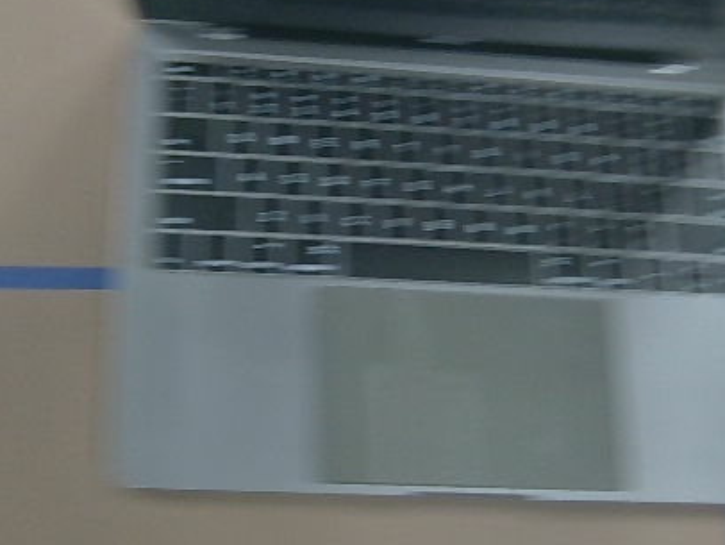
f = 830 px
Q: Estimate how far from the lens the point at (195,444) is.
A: 350 mm
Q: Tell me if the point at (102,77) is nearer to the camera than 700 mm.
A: yes
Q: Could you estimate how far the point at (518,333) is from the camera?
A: 375 mm
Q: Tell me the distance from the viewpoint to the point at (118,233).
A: 374 mm
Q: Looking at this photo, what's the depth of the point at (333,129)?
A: 390 mm
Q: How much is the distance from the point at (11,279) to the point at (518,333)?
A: 228 mm
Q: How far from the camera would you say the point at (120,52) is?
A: 396 mm
